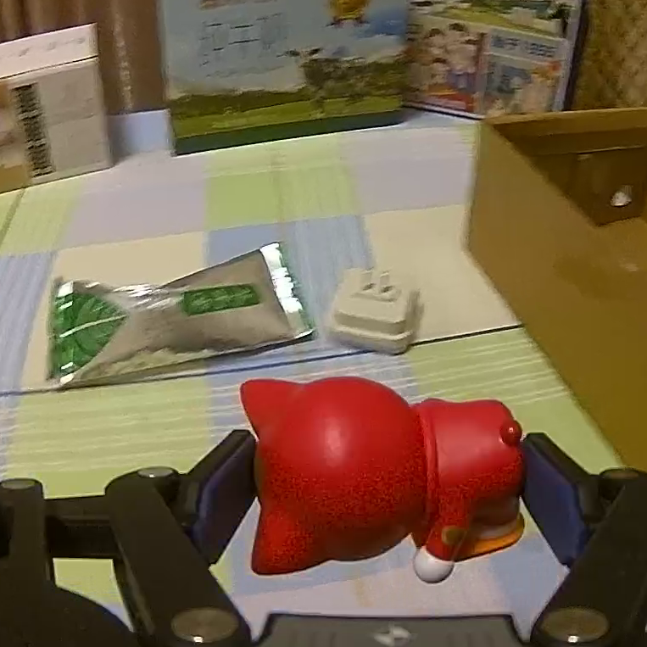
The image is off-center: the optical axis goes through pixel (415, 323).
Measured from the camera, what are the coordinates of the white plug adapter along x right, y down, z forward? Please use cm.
[-1.3, 1.2, 45.8]
